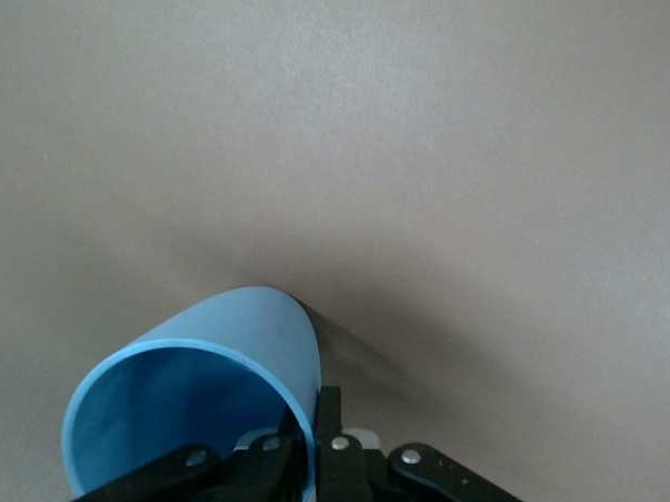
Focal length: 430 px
Question: How far is the blue cup @ 196,411 from the spot at 421,342 (mm)?
Answer: 113 mm.

Question: the depth at the spot at 668,406 (mm)?
Answer: 218 mm.

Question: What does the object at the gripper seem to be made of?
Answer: Plastic, by the look of it

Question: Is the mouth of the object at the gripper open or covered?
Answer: Its mouth is open, with no lid on it.

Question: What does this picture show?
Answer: A black gripper has its fingers on either side of the wall of a blue cup, in front of a plain greyish-beige surface.

